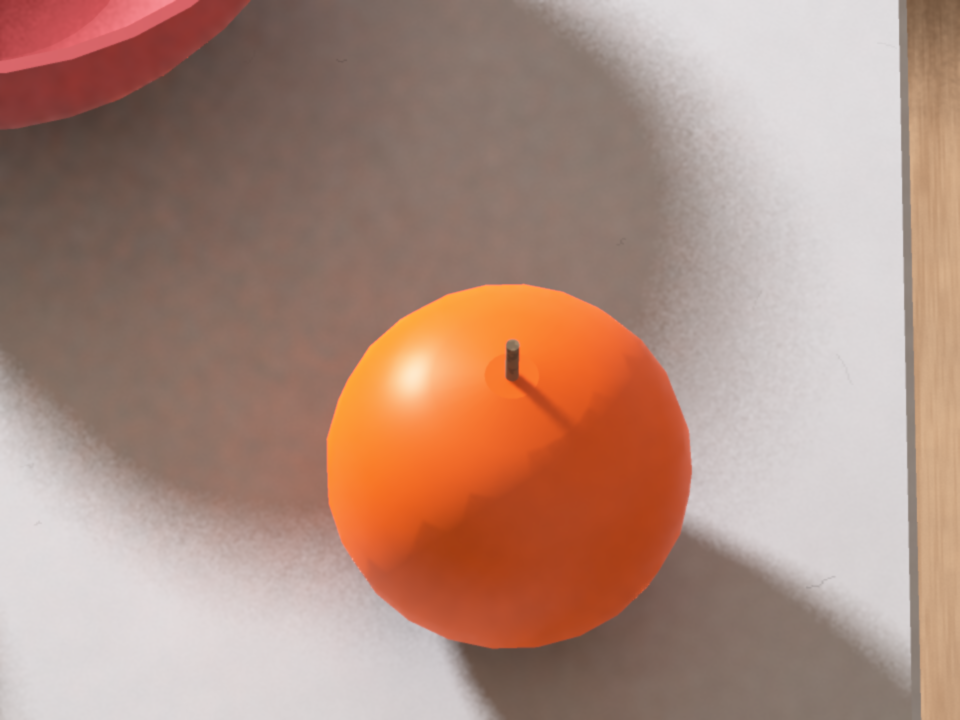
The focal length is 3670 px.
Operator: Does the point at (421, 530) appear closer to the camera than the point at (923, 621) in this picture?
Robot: Yes.
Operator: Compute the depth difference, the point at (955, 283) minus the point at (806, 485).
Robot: ~43.6 inches.
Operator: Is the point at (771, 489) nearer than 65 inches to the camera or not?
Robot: Yes.
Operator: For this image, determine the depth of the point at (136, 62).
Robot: ~28.2 inches.
